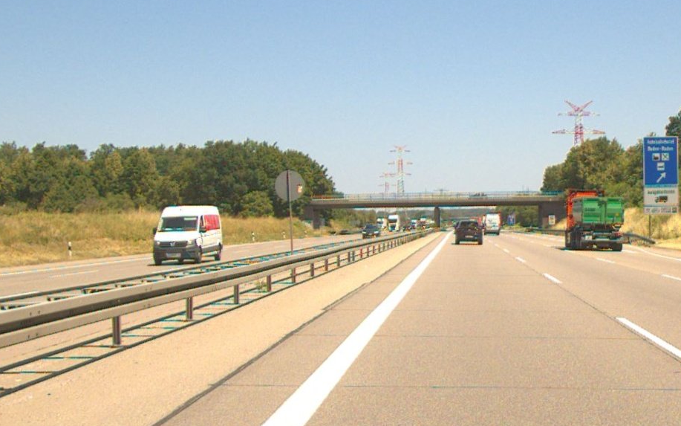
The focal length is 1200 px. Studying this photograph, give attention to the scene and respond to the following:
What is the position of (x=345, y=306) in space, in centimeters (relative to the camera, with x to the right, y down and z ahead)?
(11, 162, 2191)

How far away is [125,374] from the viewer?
12497 millimetres

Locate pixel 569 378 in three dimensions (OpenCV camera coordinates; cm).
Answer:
(229, 158, 1184)

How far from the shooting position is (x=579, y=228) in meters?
74.8

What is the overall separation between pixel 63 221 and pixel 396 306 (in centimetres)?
6255

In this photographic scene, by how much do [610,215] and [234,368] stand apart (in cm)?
6006

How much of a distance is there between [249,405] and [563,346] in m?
5.77

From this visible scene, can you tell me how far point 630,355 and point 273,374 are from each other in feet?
14.5

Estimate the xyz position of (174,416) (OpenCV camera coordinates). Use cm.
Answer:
(-129, 152, 963)

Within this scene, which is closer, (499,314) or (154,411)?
(154,411)

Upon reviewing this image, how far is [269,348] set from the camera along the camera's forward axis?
14724 millimetres

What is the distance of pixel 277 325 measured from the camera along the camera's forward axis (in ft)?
59.6

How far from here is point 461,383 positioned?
11418 millimetres

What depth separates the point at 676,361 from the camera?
43.4 ft

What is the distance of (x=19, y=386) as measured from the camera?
38.5 feet

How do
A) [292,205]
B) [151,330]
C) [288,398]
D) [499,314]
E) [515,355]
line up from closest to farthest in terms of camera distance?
[288,398]
[515,355]
[151,330]
[499,314]
[292,205]

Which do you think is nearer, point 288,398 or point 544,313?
point 288,398

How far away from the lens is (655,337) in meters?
16.0

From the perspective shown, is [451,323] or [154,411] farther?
[451,323]

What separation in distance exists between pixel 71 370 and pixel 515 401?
5.09 metres

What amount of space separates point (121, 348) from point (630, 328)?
24.1 feet

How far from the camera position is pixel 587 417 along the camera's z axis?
9.34 metres

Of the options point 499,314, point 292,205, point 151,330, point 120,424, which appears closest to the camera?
point 120,424
